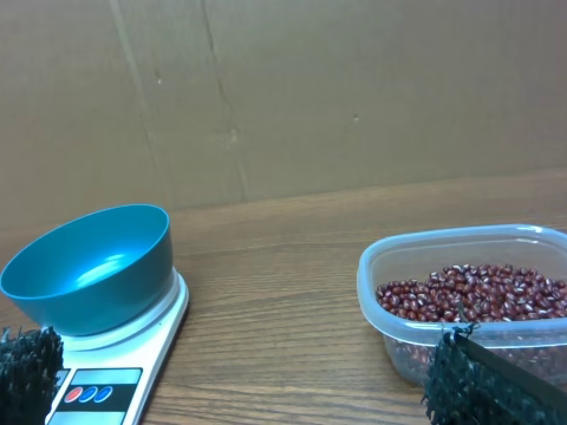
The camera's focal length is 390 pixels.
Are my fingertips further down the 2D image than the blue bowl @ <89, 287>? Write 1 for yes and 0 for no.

1

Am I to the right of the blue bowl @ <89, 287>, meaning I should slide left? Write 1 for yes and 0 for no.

1

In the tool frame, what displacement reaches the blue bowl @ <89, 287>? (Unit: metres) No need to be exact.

left: 0.13m, then down: 0.11m, then forward: 0.18m

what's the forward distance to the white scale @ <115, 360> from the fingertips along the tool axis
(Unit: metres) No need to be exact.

0.18m

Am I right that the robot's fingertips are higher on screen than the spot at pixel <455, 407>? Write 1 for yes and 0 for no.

1

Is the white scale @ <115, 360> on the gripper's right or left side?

left

